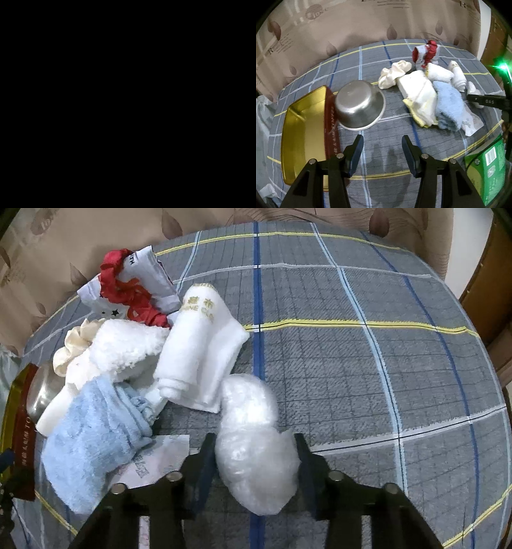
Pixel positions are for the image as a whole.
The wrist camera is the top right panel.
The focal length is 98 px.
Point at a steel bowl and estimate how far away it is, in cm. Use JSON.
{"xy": [358, 104], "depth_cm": 17.8}
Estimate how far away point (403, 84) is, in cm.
19.8
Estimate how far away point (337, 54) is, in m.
0.367
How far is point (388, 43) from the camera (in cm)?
35.3
